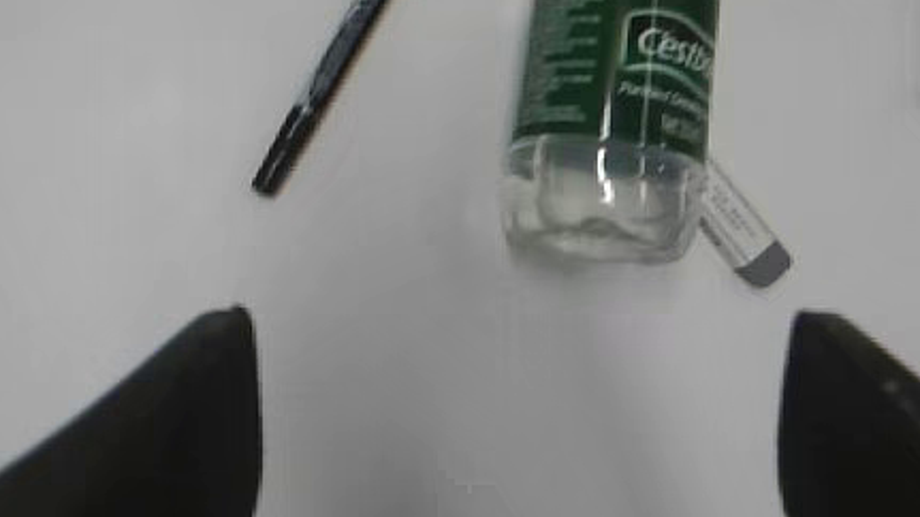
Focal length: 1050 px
Along the tool axis, the grey-white eraser sits beyond the tool tip by 20.6 centimetres.
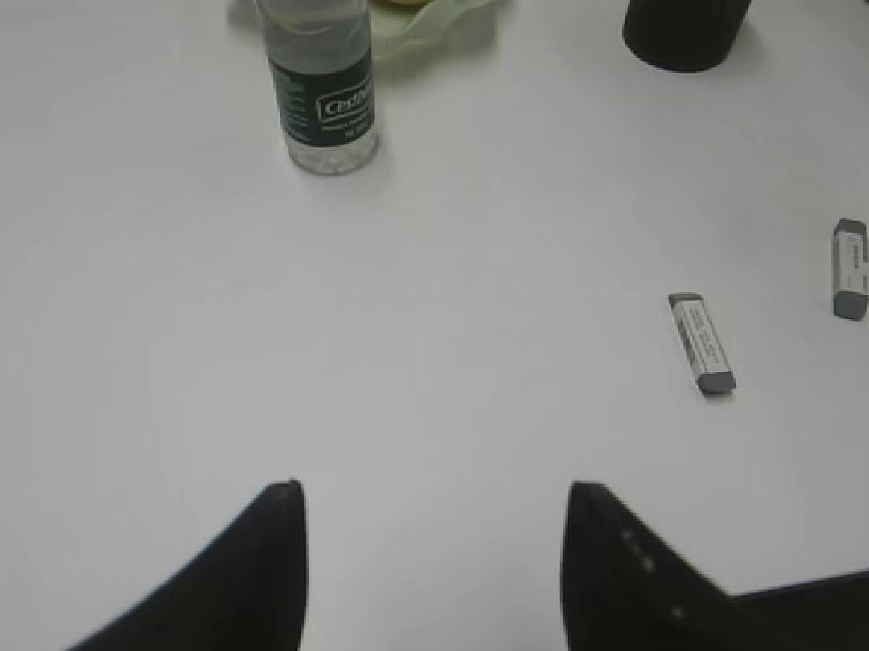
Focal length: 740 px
Along the tool axis, the bottle sits beyond the tool tip by 33.0 centimetres.
